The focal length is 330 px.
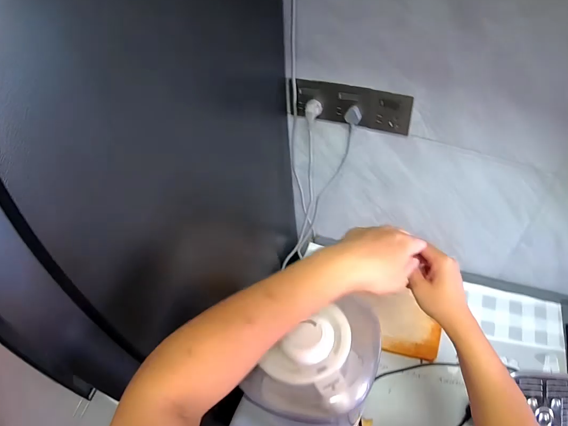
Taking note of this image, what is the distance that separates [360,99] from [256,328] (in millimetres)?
493

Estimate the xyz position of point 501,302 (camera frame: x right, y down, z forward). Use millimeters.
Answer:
(594, 257, 742)

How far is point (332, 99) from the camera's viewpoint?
0.631 meters

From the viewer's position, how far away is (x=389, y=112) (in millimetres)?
593

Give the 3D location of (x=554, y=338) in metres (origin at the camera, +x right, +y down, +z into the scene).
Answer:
(0.722, 0.356, 0.620)

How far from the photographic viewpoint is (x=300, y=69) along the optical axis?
0.608 metres

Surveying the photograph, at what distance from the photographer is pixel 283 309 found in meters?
0.280

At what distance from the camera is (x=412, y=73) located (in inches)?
20.44

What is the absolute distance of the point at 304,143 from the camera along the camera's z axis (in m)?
0.724

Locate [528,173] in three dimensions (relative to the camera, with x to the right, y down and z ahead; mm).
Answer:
(501, -84, 537)

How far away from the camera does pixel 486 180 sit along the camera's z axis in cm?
59.8

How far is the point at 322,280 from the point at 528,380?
1.938ft

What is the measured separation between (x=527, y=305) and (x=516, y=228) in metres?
0.282

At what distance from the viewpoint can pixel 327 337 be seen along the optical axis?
0.364 meters

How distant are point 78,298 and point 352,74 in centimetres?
56.7

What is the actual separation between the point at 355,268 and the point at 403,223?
540mm

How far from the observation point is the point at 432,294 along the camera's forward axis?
0.376 meters
